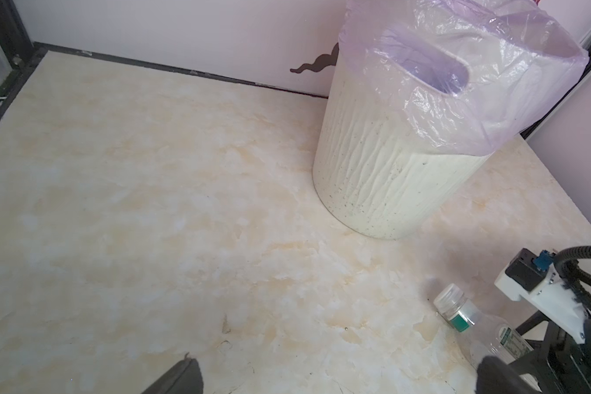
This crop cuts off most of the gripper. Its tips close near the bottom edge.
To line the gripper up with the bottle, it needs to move 7.8 in right.
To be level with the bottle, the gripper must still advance 8.0 in.
